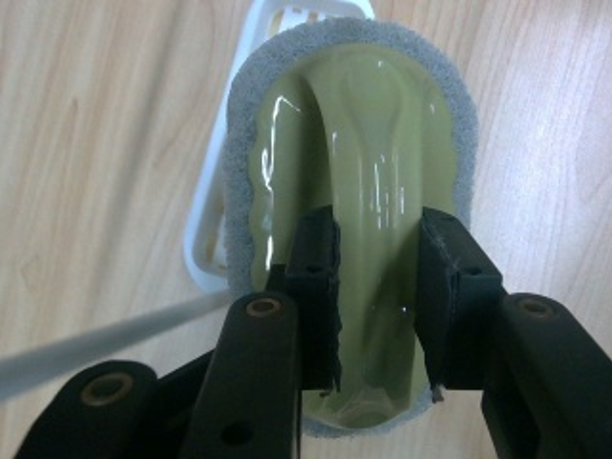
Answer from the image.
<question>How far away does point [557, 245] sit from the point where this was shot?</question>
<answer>It's roughly 203 mm from the lens.</answer>
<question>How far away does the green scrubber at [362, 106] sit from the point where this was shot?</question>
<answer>It's roughly 97 mm from the lens.</answer>
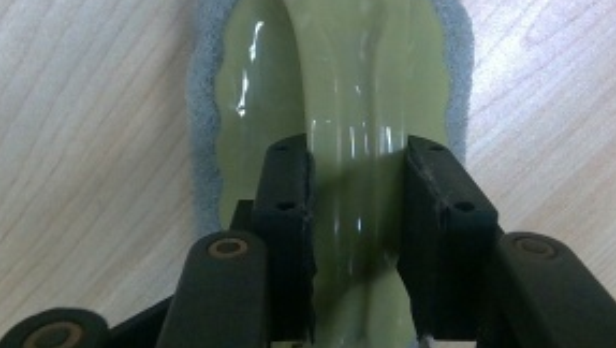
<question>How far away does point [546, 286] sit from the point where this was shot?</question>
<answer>It's roughly 64 mm from the lens.</answer>
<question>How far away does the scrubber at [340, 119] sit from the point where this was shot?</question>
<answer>It's roughly 96 mm from the lens.</answer>
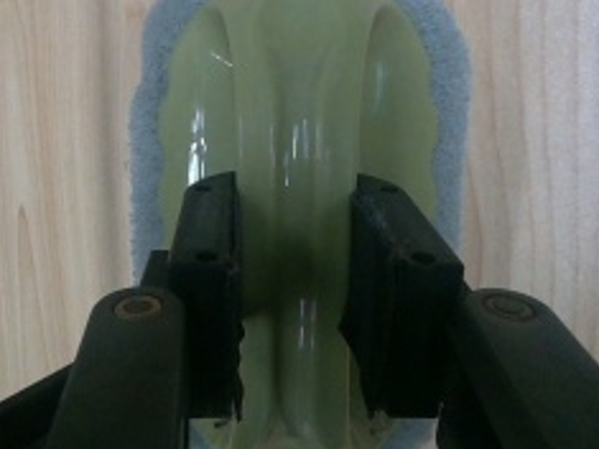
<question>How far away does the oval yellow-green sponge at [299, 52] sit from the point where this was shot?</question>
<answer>It's roughly 96 mm from the lens.</answer>
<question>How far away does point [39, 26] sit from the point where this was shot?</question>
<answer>It's roughly 198 mm from the lens.</answer>
